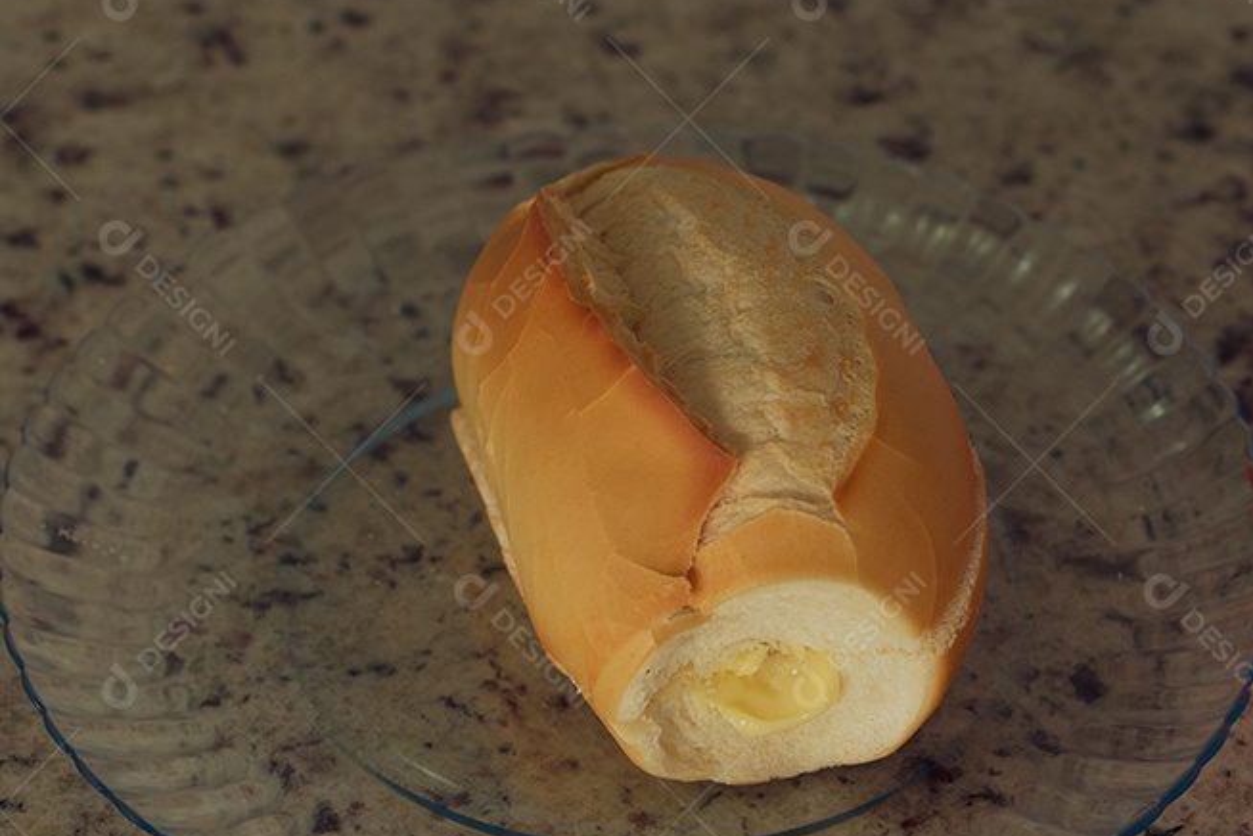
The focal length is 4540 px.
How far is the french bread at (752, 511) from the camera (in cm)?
77.0
